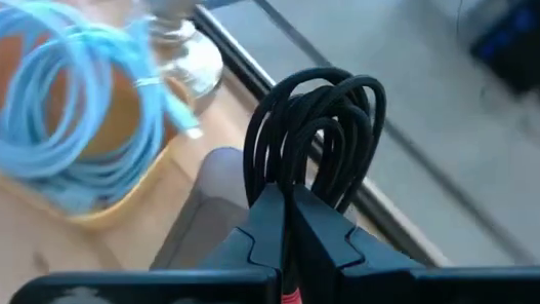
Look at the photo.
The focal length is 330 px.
I need the actual distance from the surface at x=35, y=104 to the surface at x=479, y=8, not the on-screen one.
Answer: 127.7 in
Depth estimate for the surface at x=271, y=167, please.
Answer: 4.4 in
Is the surface at x=367, y=229 or the surface at x=131, y=233 the nearer one?
Answer: the surface at x=131, y=233
Guess how far the surface at x=346, y=53 is from the lens.
Answer: 76.0 in
What's the z-distance of the surface at x=479, y=8 from the camera?
Answer: 105.5 in
How far is the surface at x=35, y=104 from where the picture was taken?
Answer: 10.8 in
